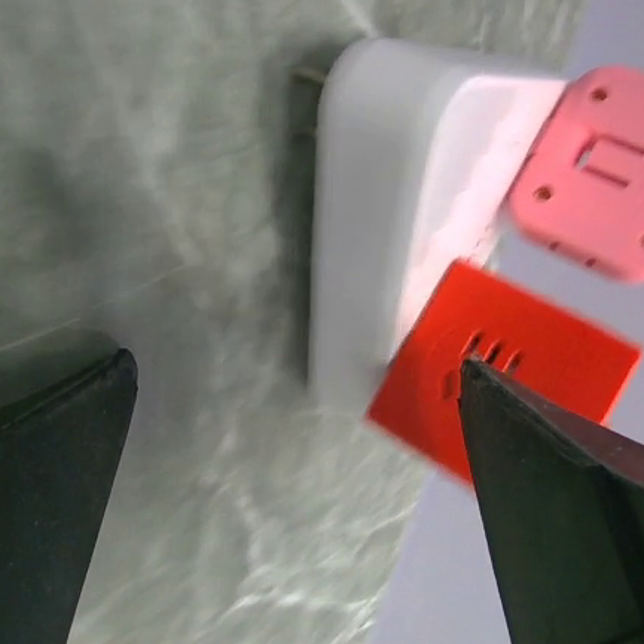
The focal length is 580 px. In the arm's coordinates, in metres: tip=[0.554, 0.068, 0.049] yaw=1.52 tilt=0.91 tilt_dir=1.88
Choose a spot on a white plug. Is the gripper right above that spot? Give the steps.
White plug: pixel (429, 130)
Spot straight below the gripper: (208, 317)
Error right in the image ≈ 0.031 m
Error up in the image ≈ 0.057 m
Image right, in the arm's axes = (cos(yaw), sin(yaw)) = (cos(1.52), sin(1.52)) = (0.051, 0.999)
Image up, in the arm's axes = (-sin(yaw), cos(yaw)) = (-0.999, 0.051)
Move = error right · image right + error up · image up = 0.031 · (0.051, 0.999) + 0.057 · (-0.999, 0.051) = (-0.055, 0.034) m
Target = tip + move = (0.554, 0.068) + (-0.055, 0.034) = (0.499, 0.102) m
Distance to move = √((-0.055)² + 0.034²) = 0.065 m
Lined up (within 0.02 m)? 0.065 ≥ 0.02, so no
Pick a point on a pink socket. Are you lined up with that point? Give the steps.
Pink socket: pixel (634, 156)
Spot straight below the gripper: (208, 317)
Error right in the image ≈ 0.117 m
Error up in the image ≈ 0.033 m
Image right, in the arm's axes = (cos(yaw), sin(yaw)) = (cos(1.52), sin(1.52)) = (0.051, 0.999)
Image up, in the arm's axes = (-sin(yaw), cos(yaw)) = (-0.999, 0.051)
Move = error right · image right + error up · image up = 0.117 · (0.051, 0.999) + 0.033 · (-0.999, 0.051) = (-0.027, 0.119) m
Target = tip + move = (0.554, 0.068) + (-0.027, 0.119) = (0.527, 0.187) m
Distance to move = √((-0.027)² + 0.119²) = 0.122 m
Lined up (within 0.02 m)? 0.122 ≥ 0.02, so no
